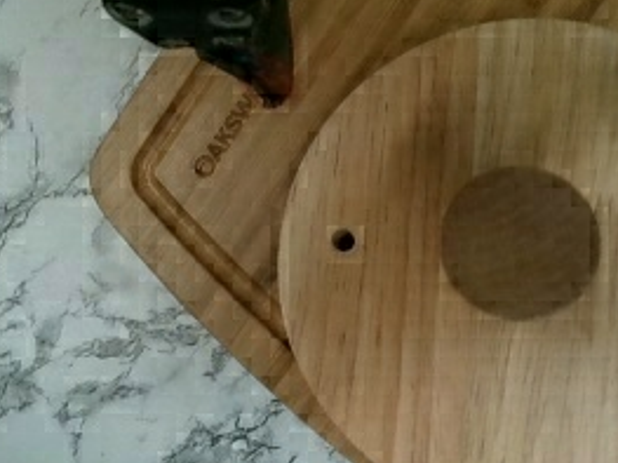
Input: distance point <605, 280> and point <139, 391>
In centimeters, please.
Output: I get 17.2 centimeters.
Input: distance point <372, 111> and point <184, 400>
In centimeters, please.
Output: I get 13.0 centimeters.
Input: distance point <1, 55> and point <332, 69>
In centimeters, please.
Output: I get 15.2 centimeters.
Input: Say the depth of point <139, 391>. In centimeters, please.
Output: It's roughly 27.6 centimeters from the lens.
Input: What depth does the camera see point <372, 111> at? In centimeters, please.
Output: It's roughly 21.5 centimeters from the lens.
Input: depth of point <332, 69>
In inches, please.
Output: Roughly 9.8 inches.
